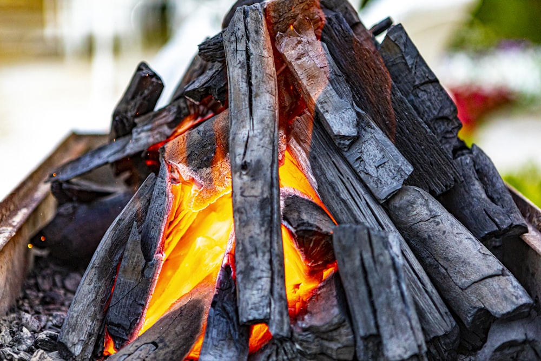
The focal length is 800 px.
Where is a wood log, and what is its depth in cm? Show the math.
Location: (256, 171)
Edge pixels: (245, 9), (275, 334)
Size in pixels = √((275 - 245)² + (334 - 9)²) = 326 px
Physical size ≈ 23.6 cm
Distance = focal length · physical size / size in pixels = 800 · 23.6 / 326 = 57.9 cm
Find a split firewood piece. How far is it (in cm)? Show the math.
Location: (341, 112)
Edge pixels: (288, 31), (395, 190)
Size in pixels = √((395 - 288)² + (190 - 31)²) = 192 px
Physical size ≈ 15.3 cm
Distance = focal length · physical size / size in pixels = 800 · 15.3 / 192 = 63.8 cm
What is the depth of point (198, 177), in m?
0.67
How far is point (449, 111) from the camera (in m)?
0.73
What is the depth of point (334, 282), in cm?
57.3
